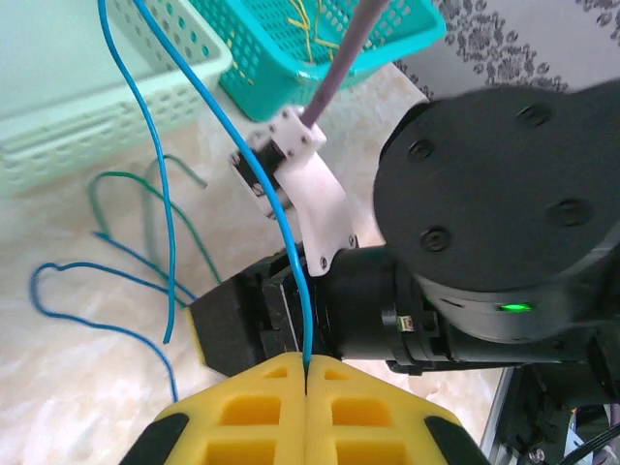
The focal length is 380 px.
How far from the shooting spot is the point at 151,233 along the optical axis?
28.3 centimetres

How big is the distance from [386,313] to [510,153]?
85mm

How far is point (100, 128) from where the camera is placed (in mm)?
248

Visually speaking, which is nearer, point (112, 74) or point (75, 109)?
point (75, 109)

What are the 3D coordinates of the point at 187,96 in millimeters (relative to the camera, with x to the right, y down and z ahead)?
(-88, -106, 289)

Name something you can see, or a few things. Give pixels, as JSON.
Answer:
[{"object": "light blue cable", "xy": [256, 163]}]

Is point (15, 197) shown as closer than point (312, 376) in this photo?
No

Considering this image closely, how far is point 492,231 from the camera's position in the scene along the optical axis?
87mm

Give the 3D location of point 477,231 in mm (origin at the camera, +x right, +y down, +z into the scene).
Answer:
(41, -1, 89)

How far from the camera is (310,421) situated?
0.206 ft

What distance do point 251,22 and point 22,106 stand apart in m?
0.18

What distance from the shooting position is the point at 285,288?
0.16 meters

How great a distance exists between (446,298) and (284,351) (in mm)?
88

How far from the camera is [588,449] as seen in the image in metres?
0.34

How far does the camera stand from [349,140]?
423mm

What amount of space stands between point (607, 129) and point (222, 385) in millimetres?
98

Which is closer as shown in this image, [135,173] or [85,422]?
[85,422]

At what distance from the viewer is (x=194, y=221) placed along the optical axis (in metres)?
0.30
